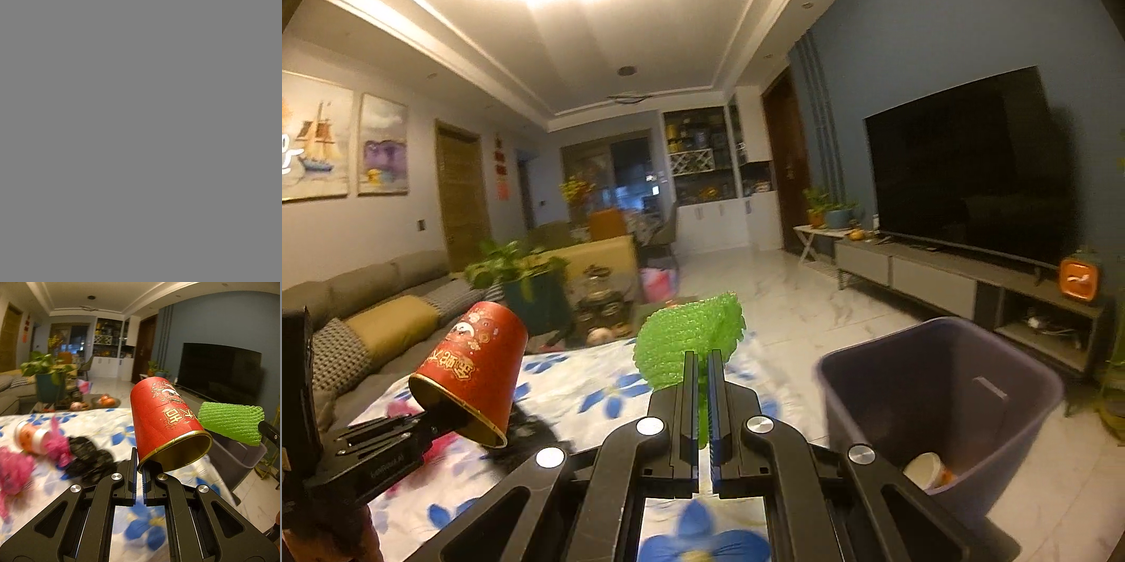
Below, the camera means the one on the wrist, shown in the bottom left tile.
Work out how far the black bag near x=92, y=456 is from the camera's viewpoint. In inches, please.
8.1 in
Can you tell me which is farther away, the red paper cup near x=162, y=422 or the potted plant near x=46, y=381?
The potted plant
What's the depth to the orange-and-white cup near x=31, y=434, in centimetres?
20.4 cm
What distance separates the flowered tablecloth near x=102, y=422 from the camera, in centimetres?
41.6 cm
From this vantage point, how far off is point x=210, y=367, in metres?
1.617 m
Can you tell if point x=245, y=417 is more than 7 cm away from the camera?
Yes
